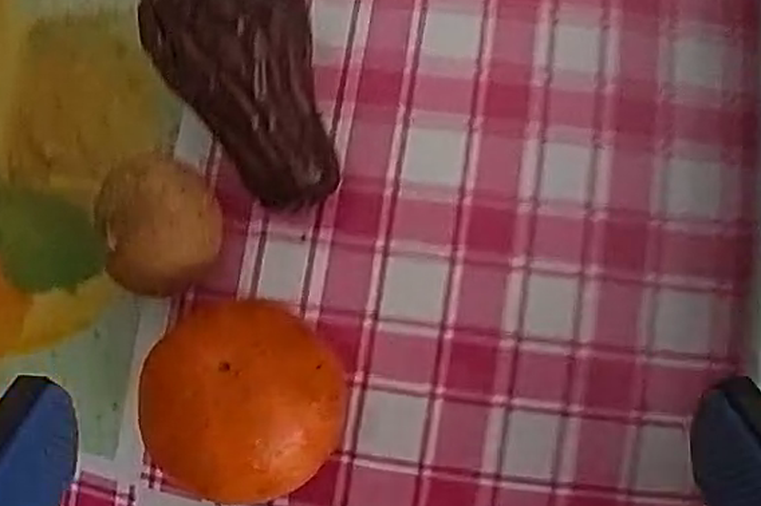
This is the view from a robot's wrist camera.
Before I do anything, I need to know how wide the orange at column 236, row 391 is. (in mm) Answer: 34 mm
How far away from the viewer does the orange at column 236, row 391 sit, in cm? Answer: 12.3 cm
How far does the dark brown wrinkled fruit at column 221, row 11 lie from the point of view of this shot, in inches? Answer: 5.5 in
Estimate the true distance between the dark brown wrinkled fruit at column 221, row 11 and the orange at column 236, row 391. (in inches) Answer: 2.5 in
